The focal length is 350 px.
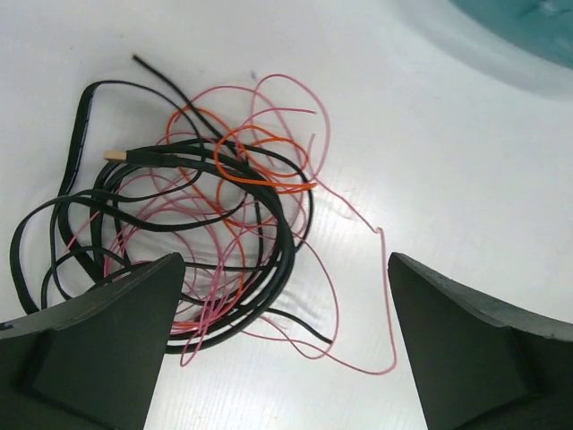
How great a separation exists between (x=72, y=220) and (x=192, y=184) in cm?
8.4

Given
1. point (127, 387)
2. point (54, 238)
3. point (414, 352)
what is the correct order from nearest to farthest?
point (127, 387), point (414, 352), point (54, 238)

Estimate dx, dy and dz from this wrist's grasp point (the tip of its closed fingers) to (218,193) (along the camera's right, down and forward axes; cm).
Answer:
(-4.7, -3.6, 9.1)

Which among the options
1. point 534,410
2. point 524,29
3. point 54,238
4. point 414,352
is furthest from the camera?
point 54,238

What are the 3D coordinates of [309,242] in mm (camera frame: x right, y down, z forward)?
(15, 16, 258)

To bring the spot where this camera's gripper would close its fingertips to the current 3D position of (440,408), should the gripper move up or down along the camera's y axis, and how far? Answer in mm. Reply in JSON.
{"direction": "down", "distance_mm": 37}

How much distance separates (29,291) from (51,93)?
12.8cm

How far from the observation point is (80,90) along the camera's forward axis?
216mm

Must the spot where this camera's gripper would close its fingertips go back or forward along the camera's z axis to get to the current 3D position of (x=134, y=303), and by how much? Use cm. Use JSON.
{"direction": "back", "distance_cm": 4.6}

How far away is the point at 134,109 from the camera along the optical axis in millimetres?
223

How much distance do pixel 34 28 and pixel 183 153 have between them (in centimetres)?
11.2

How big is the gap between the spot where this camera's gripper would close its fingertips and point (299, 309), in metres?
0.127

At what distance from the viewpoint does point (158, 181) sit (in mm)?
232

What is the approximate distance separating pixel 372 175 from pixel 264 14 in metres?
0.131

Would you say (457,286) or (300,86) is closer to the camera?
(457,286)

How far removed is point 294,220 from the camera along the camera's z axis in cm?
25.3

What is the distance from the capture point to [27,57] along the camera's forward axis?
20.8cm

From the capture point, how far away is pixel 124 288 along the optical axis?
0.102 meters

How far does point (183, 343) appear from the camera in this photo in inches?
9.65

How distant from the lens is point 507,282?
0.973 feet

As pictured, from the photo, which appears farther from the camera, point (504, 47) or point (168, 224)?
point (504, 47)

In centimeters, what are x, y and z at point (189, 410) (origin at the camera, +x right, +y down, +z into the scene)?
(-7.5, 14.4, 26.4)

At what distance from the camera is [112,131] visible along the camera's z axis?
22.3cm

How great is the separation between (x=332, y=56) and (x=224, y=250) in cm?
15.3

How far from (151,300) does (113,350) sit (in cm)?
2.6

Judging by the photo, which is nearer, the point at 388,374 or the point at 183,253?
the point at 183,253

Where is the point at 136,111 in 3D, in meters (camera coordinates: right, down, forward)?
(-0.097, -0.070, 0.223)
